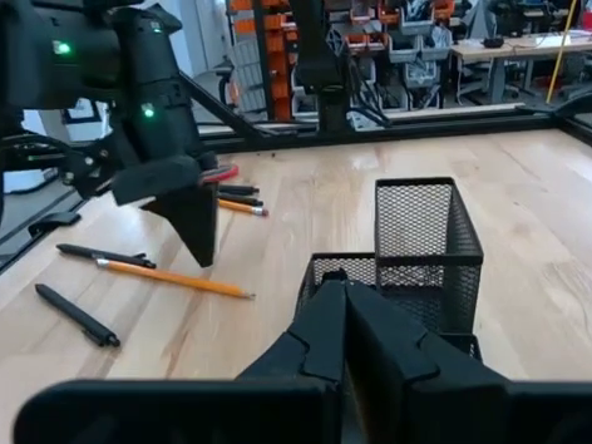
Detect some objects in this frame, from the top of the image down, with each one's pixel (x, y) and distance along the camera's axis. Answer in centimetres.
1. black mesh pen holder: [389, 192]; 28.5 cm
2. black pen: [68, 248]; 43.8 cm
3. orange pencil: [195, 282]; 36.4 cm
4. black pen: [95, 330]; 31.5 cm

